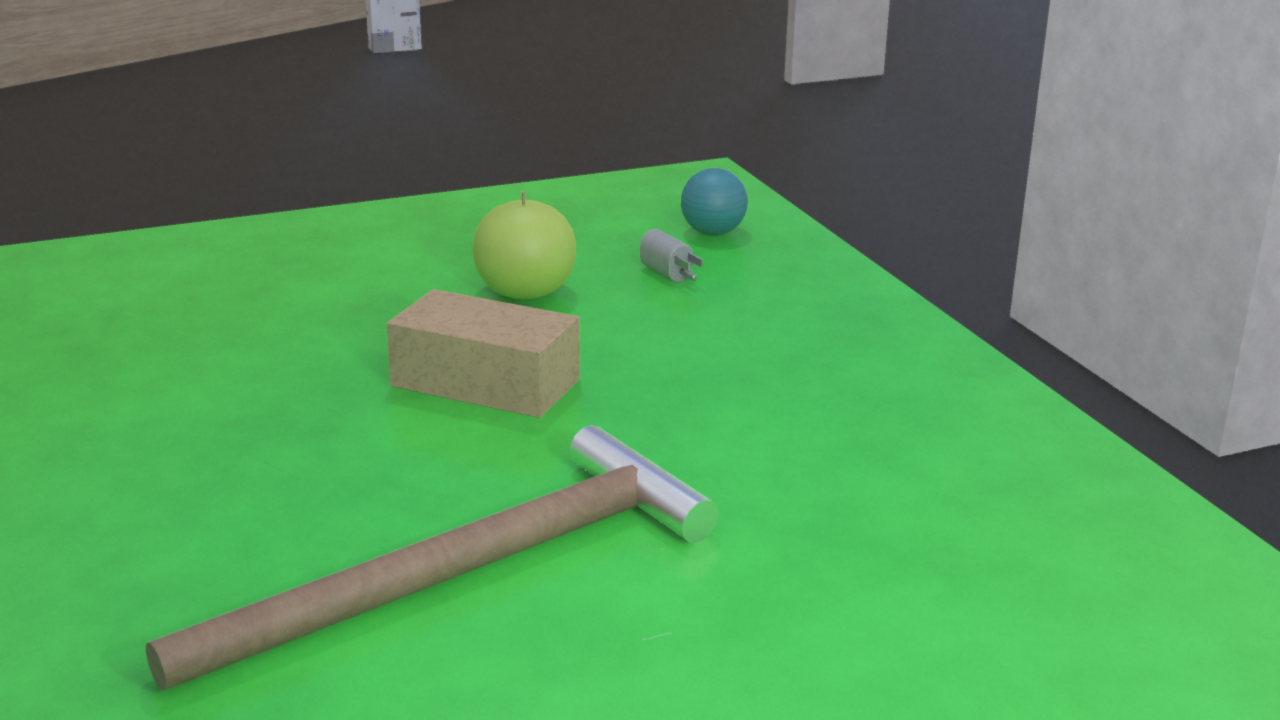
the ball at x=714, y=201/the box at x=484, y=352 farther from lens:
the ball
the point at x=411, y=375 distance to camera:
1.048 m
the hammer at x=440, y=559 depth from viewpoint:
0.834 m
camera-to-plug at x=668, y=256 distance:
1.214 m
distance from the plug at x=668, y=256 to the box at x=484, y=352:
0.245 m
